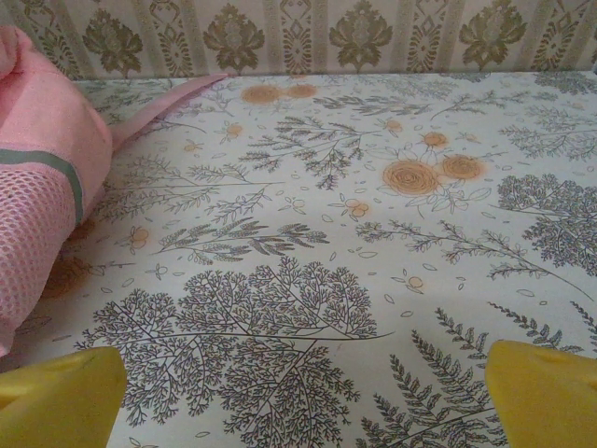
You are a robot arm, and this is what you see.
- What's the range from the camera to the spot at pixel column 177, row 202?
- 25.9 cm
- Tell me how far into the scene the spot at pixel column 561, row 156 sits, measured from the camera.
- 27.9 cm
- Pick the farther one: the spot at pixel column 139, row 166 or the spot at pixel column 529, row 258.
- The spot at pixel column 139, row 166
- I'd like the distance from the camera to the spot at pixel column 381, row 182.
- 26.5 cm
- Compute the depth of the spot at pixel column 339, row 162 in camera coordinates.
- 28.3 cm
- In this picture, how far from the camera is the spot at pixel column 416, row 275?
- 20.9 cm
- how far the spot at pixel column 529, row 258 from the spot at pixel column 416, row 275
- 7.0 cm
